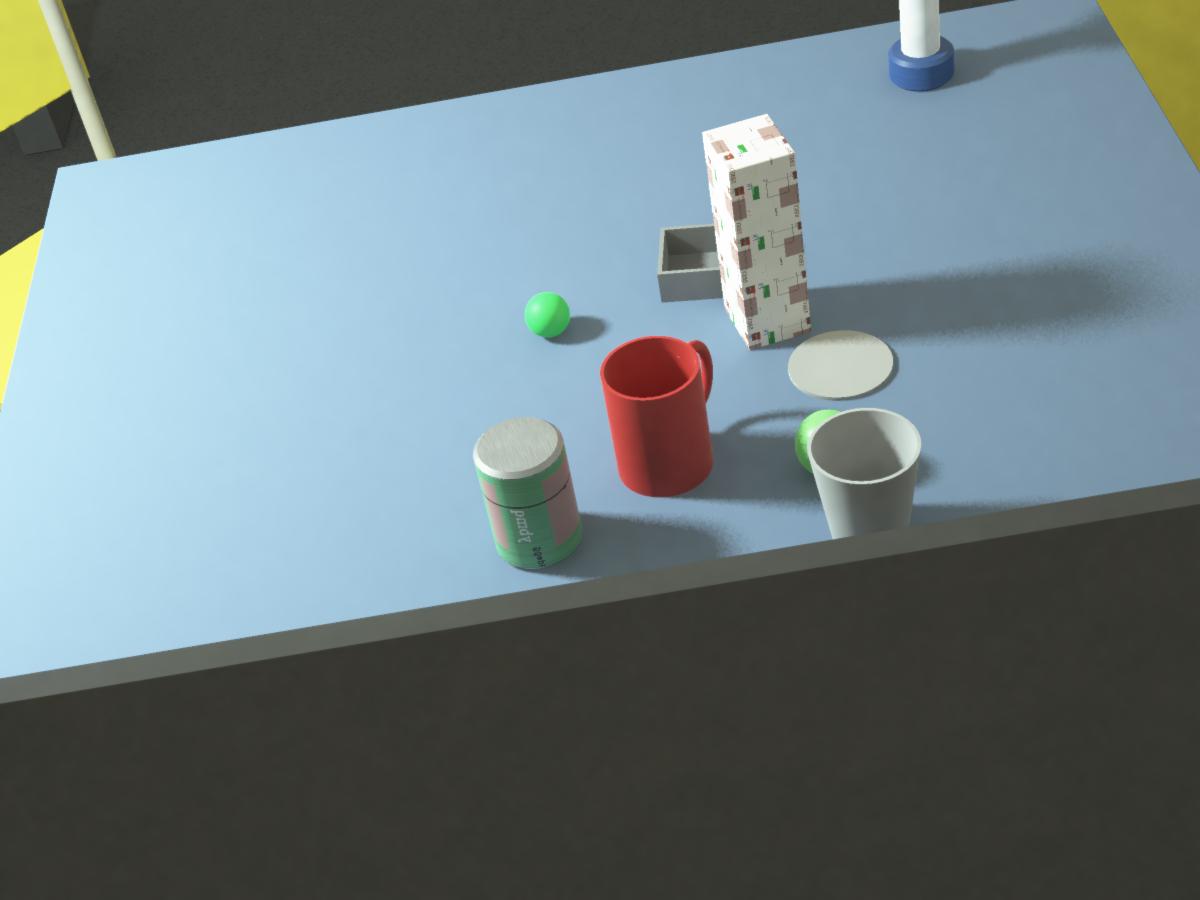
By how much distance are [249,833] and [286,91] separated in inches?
117.14

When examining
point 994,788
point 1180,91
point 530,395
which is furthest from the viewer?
point 1180,91

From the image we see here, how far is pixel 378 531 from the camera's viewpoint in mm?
1622

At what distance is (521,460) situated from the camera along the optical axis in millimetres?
1497

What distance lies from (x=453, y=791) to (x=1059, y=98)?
1147 millimetres

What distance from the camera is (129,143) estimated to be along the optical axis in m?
3.871

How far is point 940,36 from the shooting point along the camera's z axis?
6.642 feet

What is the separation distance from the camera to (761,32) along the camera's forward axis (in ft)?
12.574

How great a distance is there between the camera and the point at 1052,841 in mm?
1243

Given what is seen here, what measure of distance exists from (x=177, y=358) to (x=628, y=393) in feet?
1.641

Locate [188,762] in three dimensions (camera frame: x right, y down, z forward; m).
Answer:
(-0.244, 0.186, 1.116)

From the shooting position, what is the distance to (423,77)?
12.784ft

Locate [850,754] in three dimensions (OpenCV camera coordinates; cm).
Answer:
(15.5, 18.9, 116.5)

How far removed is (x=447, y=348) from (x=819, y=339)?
1.167 ft

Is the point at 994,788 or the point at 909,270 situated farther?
the point at 909,270

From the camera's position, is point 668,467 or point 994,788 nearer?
point 994,788

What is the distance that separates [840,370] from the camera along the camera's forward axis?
168.6 centimetres
